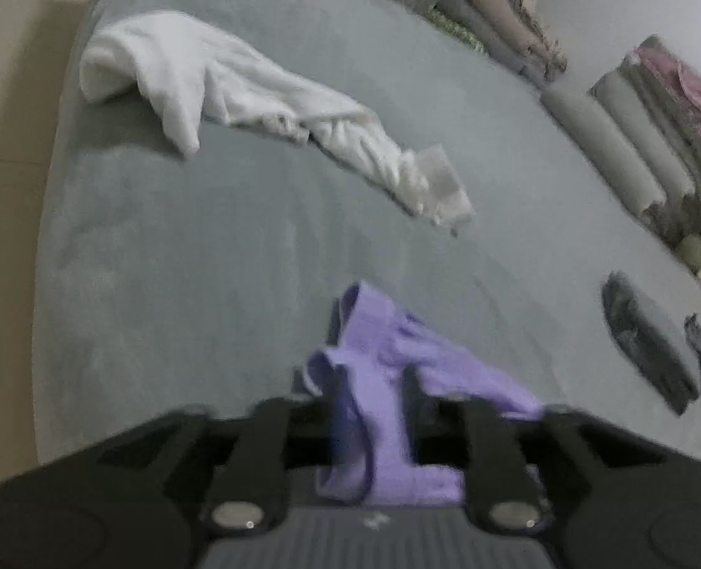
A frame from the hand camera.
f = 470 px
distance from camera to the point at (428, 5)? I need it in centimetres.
225.0 cm

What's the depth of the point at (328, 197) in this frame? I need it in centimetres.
33.7 cm

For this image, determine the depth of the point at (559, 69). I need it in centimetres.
208.6 cm

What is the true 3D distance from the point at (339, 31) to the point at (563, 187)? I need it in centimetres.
53.6 cm

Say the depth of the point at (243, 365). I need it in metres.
0.203 m

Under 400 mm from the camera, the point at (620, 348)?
no

